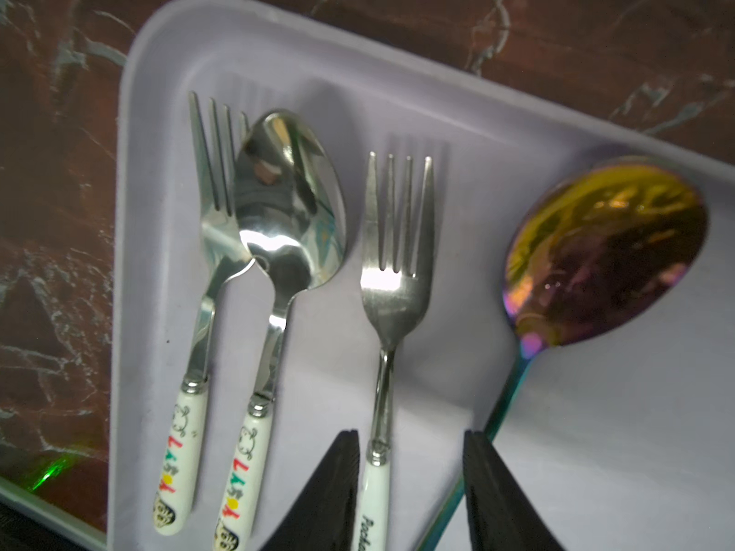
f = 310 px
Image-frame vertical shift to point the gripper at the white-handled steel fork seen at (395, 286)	Up.
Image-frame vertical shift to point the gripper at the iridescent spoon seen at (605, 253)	Up.
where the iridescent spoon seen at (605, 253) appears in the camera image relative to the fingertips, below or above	Above.
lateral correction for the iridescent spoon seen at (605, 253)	Right by 1.8 in.
